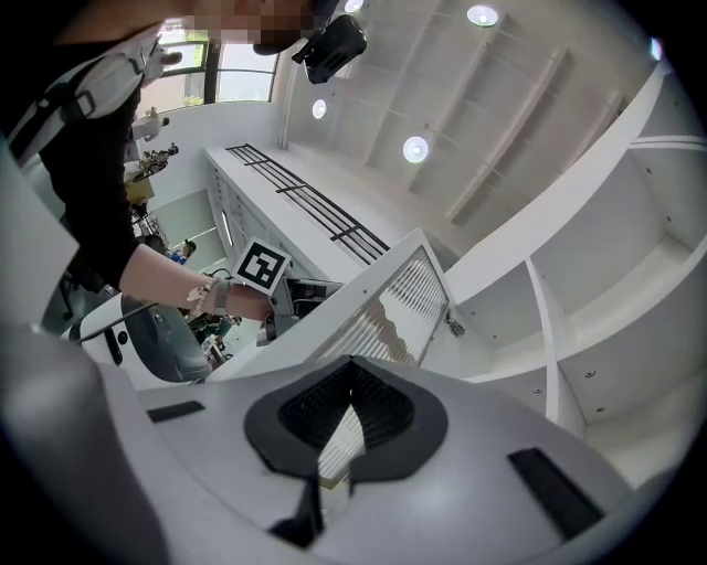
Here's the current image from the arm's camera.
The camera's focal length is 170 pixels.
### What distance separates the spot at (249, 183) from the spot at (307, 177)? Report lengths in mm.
1492mm

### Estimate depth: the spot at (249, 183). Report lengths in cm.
235.4cm

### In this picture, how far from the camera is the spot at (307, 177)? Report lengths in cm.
345.7cm

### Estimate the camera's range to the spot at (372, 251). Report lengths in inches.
105.8in

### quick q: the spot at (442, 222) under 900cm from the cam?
yes

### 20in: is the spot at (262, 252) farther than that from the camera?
no

